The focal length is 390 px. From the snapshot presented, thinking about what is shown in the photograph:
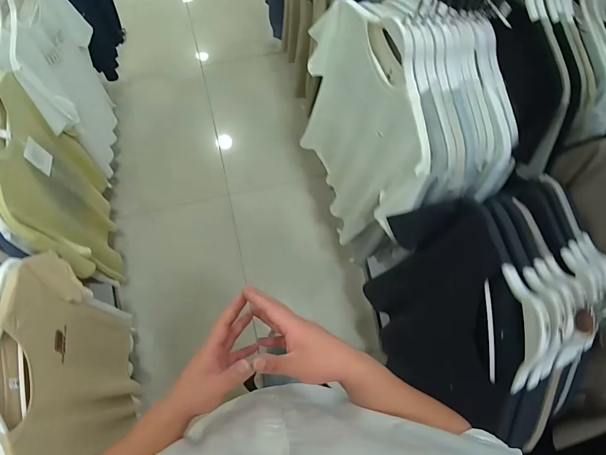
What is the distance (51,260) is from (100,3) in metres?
1.200

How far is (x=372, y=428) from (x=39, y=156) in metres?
0.859

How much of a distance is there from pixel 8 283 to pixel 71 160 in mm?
570

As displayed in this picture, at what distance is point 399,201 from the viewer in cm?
75.6

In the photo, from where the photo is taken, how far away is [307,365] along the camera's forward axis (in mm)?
430

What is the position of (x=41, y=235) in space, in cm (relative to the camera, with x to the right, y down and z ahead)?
(-51.0, 2.0, 63.1)

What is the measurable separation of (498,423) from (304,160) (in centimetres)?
131.8

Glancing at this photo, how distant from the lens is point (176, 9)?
188.3 centimetres

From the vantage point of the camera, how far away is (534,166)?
2.132 feet

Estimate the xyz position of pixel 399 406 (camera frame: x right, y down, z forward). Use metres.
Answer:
(0.123, 0.203, 0.405)

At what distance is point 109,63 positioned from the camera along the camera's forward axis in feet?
4.518

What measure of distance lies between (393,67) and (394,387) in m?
0.551

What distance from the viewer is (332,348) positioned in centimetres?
44.2

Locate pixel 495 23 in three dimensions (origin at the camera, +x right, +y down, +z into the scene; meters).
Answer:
(0.400, -0.369, 0.597)

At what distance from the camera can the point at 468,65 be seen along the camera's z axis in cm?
63.7

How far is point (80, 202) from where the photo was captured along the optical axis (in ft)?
3.019

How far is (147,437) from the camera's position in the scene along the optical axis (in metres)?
0.385
